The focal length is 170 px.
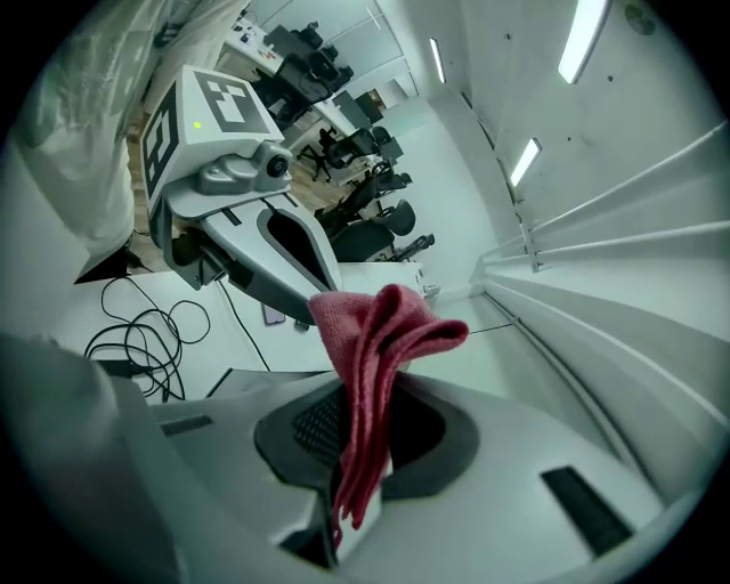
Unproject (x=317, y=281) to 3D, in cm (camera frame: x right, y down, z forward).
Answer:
(-3.4, -0.5, 11.4)

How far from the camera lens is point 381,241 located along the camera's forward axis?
3.367 ft

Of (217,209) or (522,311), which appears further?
(522,311)

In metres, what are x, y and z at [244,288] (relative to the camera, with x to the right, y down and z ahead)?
(-0.075, 0.000, 0.093)

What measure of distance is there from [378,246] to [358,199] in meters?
0.382

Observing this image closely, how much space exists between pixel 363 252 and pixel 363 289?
0.739 ft

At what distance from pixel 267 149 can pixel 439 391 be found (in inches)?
7.45

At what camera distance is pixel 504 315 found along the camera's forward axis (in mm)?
1561

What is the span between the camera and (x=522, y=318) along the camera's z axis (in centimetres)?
117.4

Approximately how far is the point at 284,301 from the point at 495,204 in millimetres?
4924

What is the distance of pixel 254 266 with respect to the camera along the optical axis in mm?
86

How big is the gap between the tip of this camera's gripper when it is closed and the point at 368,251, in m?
0.998

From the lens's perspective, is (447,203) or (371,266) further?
(447,203)

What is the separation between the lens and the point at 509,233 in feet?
10.887

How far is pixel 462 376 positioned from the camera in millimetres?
895

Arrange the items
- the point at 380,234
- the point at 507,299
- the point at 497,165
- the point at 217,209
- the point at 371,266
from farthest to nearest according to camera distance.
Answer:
the point at 497,165 > the point at 507,299 > the point at 371,266 > the point at 380,234 > the point at 217,209

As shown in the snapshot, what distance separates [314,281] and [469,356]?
4.393ft

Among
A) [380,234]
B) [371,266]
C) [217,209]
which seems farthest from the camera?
[371,266]

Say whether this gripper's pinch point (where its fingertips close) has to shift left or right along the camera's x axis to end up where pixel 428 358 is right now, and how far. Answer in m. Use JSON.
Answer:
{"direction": "right", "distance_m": 0.490}

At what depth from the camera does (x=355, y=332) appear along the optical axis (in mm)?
94

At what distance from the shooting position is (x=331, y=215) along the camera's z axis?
1.272m

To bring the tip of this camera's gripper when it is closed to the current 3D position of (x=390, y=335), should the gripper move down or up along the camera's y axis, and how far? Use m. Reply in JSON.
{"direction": "up", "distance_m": 0.027}

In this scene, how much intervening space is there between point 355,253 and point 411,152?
4384 mm

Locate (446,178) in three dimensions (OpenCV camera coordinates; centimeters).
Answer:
(191.1, -266.6, 357.2)

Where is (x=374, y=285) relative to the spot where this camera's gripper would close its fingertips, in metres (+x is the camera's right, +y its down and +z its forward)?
(0.058, -0.073, 1.112)

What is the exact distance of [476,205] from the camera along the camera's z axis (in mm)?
3474

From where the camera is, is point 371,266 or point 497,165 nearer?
point 371,266
